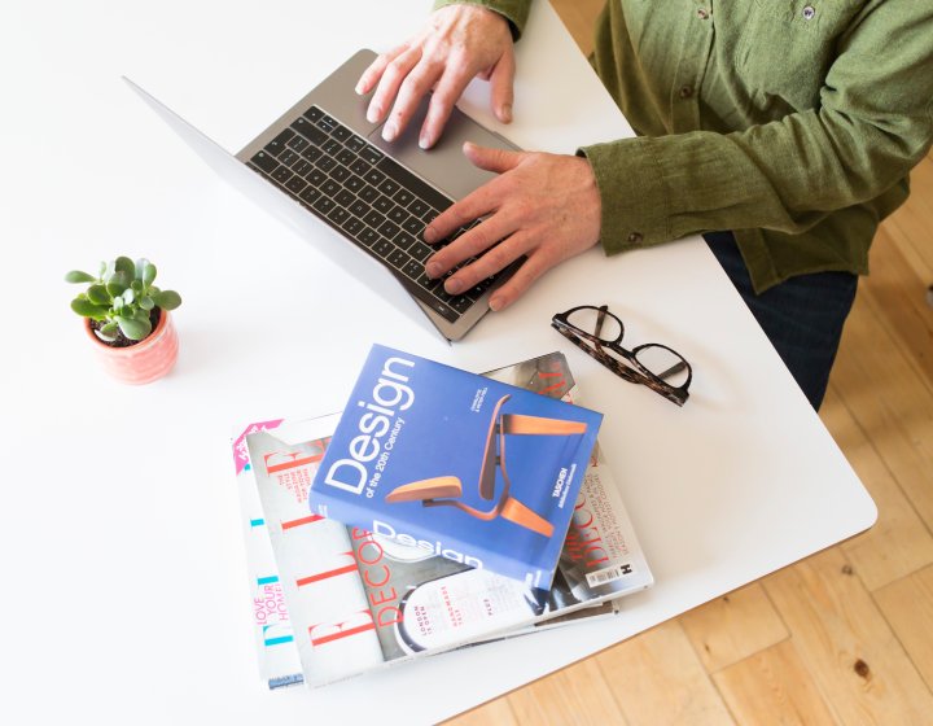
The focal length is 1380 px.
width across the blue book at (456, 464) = 15 cm
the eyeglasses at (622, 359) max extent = 13 cm
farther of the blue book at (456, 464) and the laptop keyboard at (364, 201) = the laptop keyboard
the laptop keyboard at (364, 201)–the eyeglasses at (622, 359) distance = 28 cm
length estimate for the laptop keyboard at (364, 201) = 24 cm
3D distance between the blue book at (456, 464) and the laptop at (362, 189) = 32 cm
